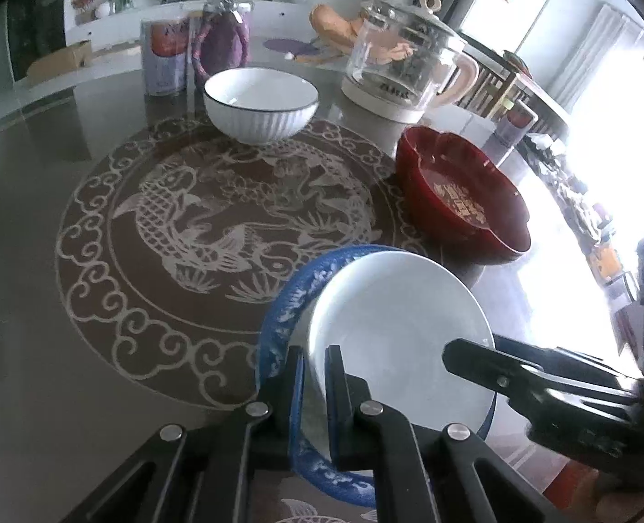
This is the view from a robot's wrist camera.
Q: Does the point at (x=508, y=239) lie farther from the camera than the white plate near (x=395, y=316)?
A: Yes
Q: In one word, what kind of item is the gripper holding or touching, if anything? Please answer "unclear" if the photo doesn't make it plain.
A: Unclear
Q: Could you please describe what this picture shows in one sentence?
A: A black gripper reaches toward dishes on a shiny round table decorated with a fish pattern, with a white bowl, a red scalloped dish and a glass pitcher also on the table.
